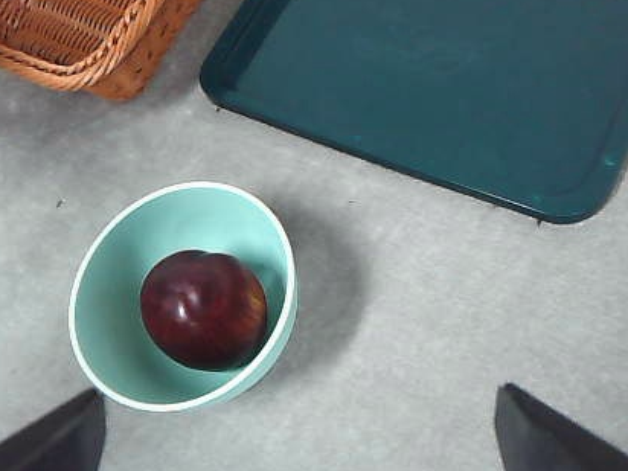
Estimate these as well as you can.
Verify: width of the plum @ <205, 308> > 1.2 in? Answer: yes
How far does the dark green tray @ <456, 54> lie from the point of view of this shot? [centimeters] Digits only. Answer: 41.4
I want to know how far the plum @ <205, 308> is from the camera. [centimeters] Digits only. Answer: 32.6
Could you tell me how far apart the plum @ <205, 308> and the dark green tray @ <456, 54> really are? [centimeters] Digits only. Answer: 22.0
